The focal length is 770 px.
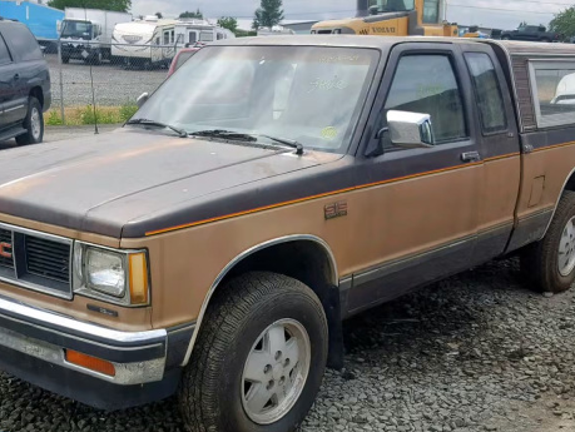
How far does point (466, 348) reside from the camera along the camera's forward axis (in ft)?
16.1

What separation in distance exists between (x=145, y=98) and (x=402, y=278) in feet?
6.92

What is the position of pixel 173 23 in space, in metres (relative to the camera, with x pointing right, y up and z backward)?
(-5.82, 9.84, -39.18)

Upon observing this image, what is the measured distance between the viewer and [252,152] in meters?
3.92

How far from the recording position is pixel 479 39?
530 centimetres

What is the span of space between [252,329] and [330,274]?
0.69m

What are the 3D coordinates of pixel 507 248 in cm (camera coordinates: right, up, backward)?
(153, -23, -537)

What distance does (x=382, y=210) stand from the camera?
4087 mm

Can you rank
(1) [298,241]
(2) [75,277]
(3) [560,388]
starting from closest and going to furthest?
1. (2) [75,277]
2. (1) [298,241]
3. (3) [560,388]

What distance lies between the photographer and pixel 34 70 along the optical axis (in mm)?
11496

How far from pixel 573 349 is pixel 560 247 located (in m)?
1.25

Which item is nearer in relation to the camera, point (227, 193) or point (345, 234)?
point (227, 193)

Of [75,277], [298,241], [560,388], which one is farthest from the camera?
[560,388]

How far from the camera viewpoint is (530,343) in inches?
200

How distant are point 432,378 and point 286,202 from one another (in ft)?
5.30

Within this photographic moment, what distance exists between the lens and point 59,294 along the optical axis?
3.11m

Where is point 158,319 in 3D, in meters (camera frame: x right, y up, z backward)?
(-0.51, -0.41, -3.00)

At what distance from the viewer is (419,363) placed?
4.65m

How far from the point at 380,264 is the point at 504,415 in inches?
40.1

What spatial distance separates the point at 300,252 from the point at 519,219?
2184mm

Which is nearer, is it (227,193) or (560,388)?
(227,193)

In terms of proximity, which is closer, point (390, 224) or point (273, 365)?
point (273, 365)

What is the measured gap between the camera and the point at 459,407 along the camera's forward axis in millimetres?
4119
